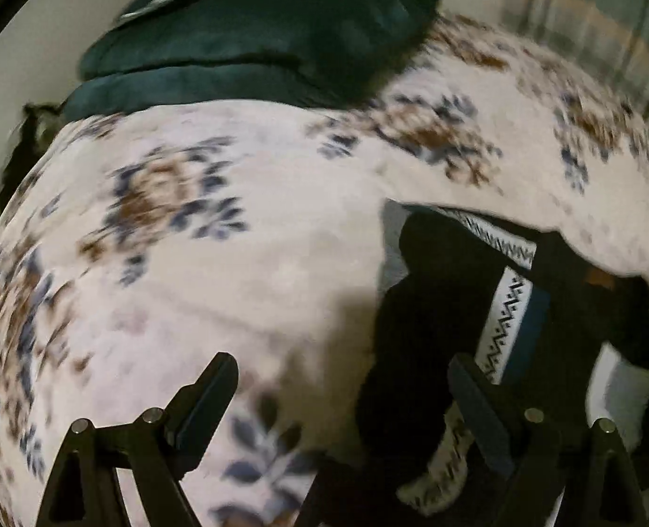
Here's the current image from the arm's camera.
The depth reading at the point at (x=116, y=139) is thirty-three centimetres.
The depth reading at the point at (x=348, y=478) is thirteen centimetres.
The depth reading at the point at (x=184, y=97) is thirty-five centimetres.
